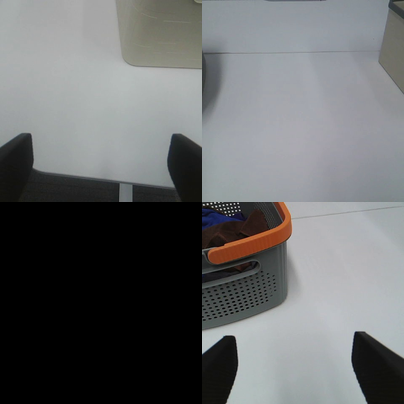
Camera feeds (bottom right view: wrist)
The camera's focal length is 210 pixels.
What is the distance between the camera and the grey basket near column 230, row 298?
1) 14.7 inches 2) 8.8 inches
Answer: 1
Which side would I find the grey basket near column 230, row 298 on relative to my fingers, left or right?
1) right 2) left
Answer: 2
